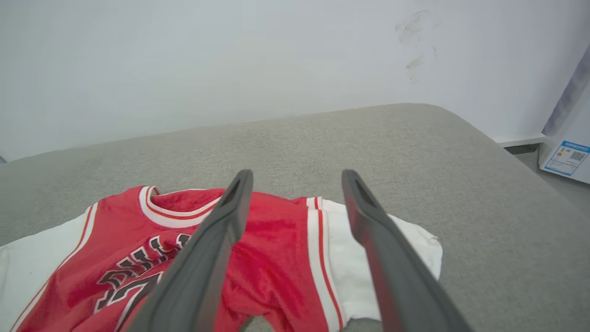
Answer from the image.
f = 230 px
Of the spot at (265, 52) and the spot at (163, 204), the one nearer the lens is the spot at (163, 204).
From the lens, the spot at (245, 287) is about seventeen centimetres away.
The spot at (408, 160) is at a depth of thirty-one centimetres.
